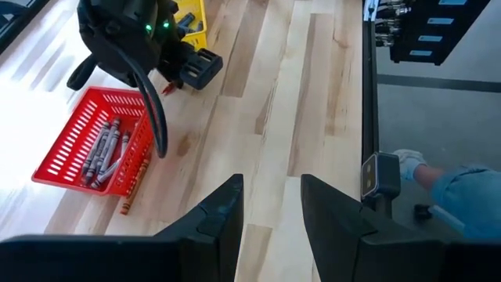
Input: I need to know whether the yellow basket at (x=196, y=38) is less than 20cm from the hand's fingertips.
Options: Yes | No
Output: No
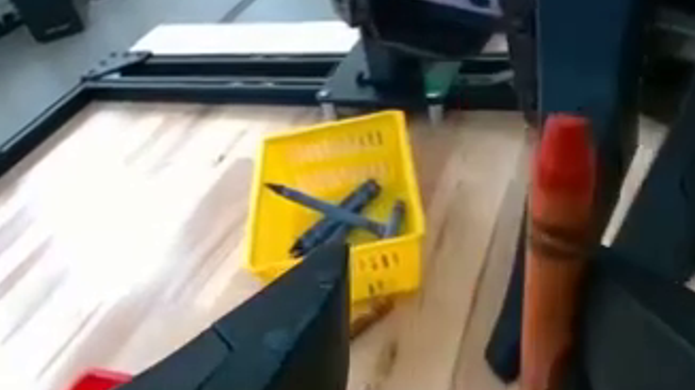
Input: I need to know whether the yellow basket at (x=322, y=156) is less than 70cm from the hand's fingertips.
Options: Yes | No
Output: Yes
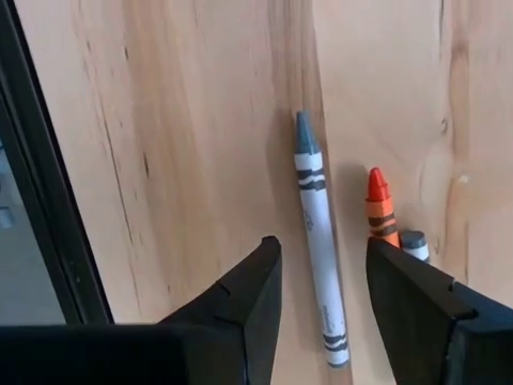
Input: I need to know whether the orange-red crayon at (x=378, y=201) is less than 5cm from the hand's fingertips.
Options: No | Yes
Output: Yes
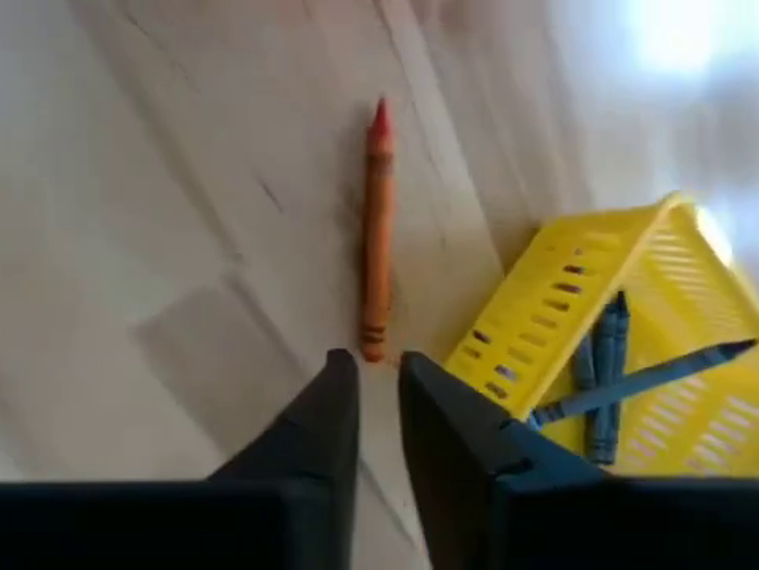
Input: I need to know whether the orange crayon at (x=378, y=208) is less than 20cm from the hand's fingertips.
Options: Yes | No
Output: Yes
